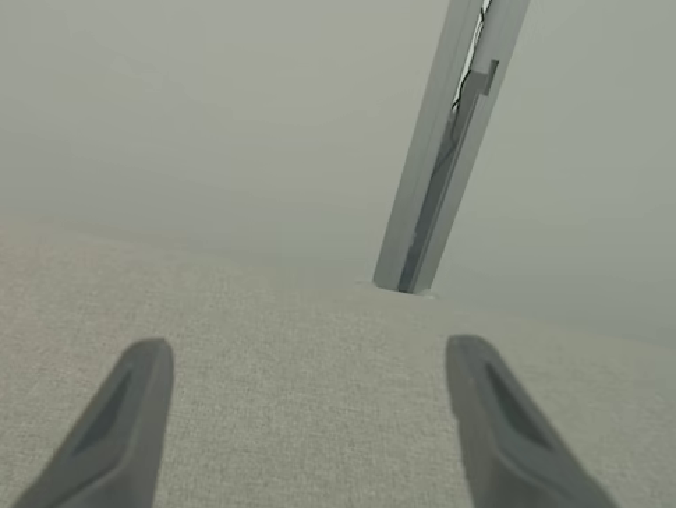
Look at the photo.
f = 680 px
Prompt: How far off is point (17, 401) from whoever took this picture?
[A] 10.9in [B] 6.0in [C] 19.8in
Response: [A]

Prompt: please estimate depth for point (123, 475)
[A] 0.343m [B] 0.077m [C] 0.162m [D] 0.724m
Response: [B]

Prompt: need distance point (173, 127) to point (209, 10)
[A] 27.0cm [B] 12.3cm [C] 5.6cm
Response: [B]

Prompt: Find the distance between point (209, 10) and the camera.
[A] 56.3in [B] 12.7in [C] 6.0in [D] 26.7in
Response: [D]

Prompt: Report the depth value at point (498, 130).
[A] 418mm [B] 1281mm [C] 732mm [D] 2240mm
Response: [C]

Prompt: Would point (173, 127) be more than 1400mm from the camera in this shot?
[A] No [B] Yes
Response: [A]

